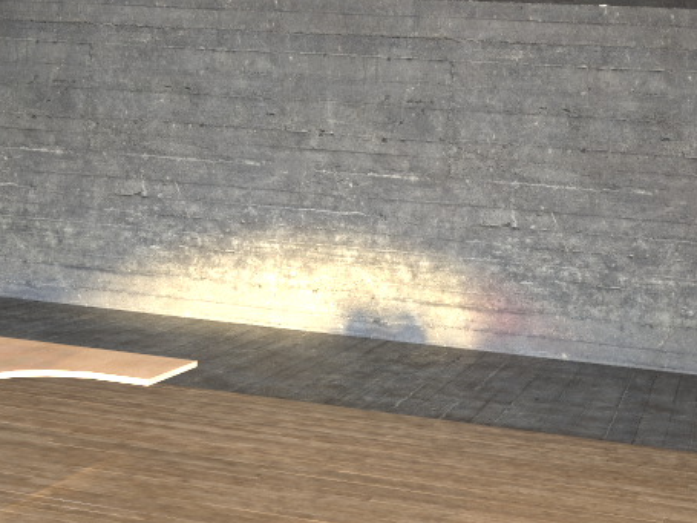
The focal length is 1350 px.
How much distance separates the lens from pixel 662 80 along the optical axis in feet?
31.8

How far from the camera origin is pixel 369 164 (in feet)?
33.9

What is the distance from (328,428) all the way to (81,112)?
16.6 ft

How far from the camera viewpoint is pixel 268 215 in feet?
34.7

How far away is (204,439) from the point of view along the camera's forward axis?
253 inches

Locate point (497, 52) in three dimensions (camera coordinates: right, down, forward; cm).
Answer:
(110, -155, 1000)

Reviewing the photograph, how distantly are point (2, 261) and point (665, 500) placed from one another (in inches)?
272

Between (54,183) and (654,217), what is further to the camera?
(54,183)

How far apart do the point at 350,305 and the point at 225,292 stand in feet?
3.36

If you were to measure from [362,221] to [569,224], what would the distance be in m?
1.57

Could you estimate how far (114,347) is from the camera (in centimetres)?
921

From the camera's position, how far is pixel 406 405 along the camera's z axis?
26.1ft

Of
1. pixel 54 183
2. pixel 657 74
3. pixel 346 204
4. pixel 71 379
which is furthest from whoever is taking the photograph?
pixel 54 183

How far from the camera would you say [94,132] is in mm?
10943

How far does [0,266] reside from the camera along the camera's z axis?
37.0ft

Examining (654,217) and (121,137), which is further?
(121,137)

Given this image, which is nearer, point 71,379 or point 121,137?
point 71,379

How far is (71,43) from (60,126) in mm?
684

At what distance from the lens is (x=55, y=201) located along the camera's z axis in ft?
36.4

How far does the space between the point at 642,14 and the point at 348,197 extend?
2.57 metres

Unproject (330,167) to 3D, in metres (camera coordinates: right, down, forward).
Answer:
(-0.14, -0.72, 10.42)

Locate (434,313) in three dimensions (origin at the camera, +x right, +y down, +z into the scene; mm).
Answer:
(646, 389, 10284)

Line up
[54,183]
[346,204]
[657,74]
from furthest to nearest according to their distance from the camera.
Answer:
[54,183]
[346,204]
[657,74]
